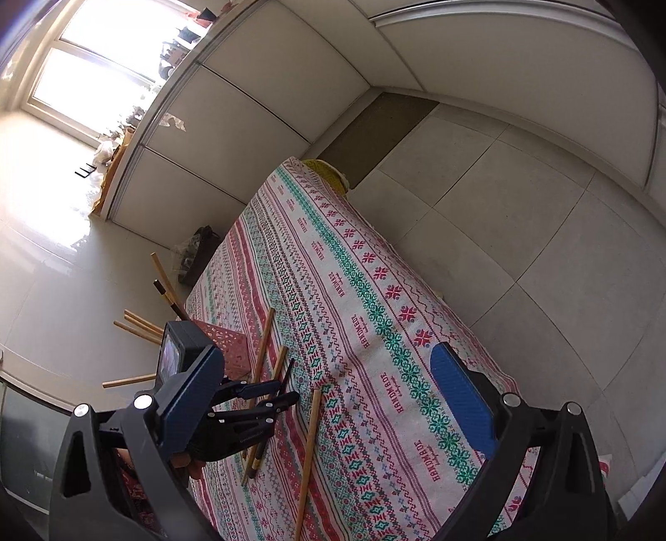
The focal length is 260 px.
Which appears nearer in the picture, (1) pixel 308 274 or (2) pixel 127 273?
(1) pixel 308 274

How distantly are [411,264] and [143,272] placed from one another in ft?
3.319

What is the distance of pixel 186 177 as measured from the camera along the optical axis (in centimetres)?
91.6

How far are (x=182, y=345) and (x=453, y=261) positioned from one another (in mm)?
540

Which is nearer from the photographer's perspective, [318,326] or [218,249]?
[318,326]

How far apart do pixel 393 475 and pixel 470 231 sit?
0.523 m

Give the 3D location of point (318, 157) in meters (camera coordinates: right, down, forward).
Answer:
(-0.066, -0.523, 1.112)

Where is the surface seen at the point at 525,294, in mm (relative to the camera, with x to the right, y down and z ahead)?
(376, 45, 398)

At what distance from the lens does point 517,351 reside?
373 millimetres

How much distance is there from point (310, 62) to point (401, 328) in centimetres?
107.9

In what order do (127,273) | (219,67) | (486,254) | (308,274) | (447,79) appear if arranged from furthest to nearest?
(127,273), (219,67), (447,79), (486,254), (308,274)

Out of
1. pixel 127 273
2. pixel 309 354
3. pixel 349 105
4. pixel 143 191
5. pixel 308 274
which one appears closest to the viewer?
pixel 309 354

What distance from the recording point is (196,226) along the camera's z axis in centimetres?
107.7

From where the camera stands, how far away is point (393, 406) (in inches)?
7.63

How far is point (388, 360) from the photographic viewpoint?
0.711ft

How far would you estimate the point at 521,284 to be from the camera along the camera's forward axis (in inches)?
16.14

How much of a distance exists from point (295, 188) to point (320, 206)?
0.101 m

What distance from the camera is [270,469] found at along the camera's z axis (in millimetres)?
250

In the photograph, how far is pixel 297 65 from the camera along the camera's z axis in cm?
78.9

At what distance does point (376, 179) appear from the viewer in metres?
0.810

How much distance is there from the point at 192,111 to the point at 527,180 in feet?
3.708

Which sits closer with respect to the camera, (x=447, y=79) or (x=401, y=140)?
(x=447, y=79)

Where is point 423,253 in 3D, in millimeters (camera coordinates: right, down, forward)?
(219, -41, 597)
